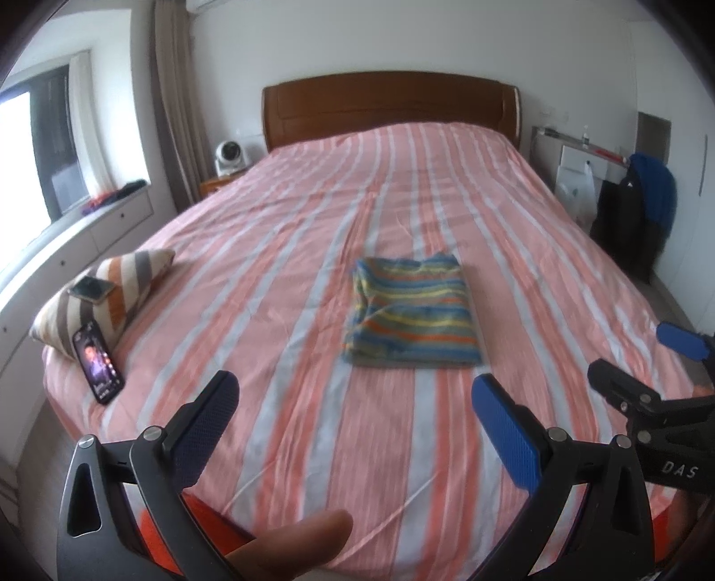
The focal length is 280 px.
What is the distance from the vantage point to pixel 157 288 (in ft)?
1.766

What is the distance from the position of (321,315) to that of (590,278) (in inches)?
23.76

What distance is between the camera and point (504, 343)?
37.0 cm

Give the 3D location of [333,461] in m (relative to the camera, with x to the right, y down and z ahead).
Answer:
(-0.023, 0.181, 0.262)

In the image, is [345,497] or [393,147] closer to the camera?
[345,497]

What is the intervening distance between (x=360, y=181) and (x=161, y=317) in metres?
0.886

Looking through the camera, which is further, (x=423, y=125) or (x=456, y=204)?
(x=423, y=125)

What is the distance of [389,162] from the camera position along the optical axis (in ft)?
4.228

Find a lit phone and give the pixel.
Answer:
(98, 362)

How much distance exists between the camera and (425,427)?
28.5cm

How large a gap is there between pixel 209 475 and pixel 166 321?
1.067 feet

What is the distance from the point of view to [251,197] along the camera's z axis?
0.978 metres

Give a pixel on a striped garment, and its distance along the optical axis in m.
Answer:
[411,313], 0.400 m

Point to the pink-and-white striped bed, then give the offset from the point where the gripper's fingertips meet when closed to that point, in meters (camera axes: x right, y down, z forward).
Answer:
(313, 250), offset (-0.092, -0.135, 0.481)

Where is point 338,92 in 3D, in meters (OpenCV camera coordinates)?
(-0.105, -1.369, 1.491)

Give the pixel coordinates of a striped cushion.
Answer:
(103, 300)

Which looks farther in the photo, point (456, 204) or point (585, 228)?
point (585, 228)

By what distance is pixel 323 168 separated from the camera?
4.201ft

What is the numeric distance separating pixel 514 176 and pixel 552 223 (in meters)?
0.635

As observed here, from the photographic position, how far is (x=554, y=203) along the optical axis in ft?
3.257

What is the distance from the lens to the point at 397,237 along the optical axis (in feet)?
2.122

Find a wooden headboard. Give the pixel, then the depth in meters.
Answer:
(389, 107), 1.500 meters
